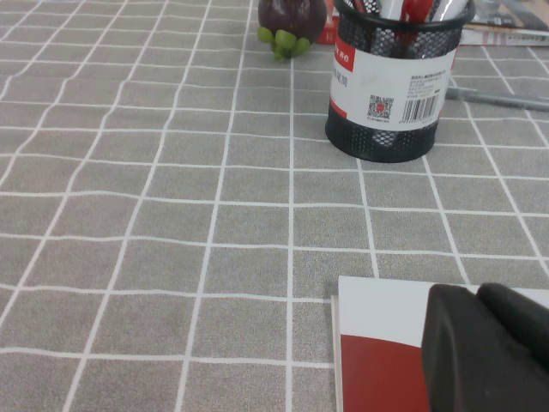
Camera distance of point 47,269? 11.5 inches
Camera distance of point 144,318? 10.5 inches
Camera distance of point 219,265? 11.7 inches
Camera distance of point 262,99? 17.4 inches
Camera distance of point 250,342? 10.1 inches
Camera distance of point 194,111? 16.8 inches
